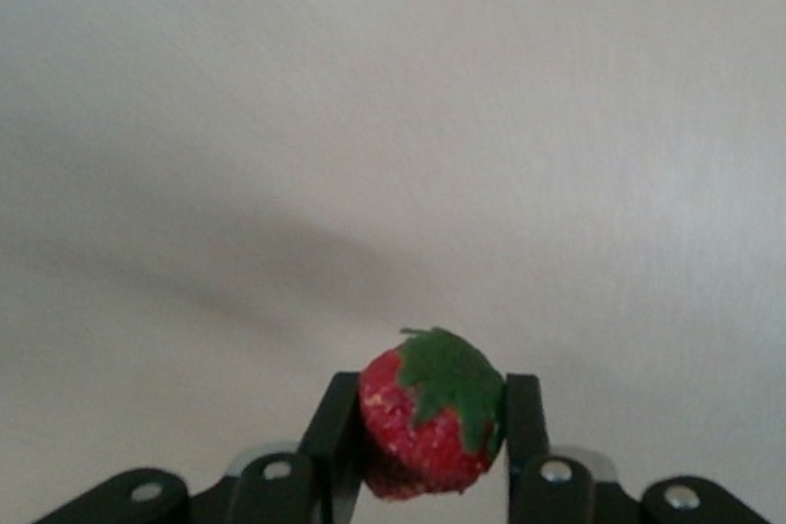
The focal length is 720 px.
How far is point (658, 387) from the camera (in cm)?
23.4
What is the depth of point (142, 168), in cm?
21.1
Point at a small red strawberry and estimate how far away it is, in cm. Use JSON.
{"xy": [430, 394], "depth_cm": 13.6}
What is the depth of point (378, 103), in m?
0.22
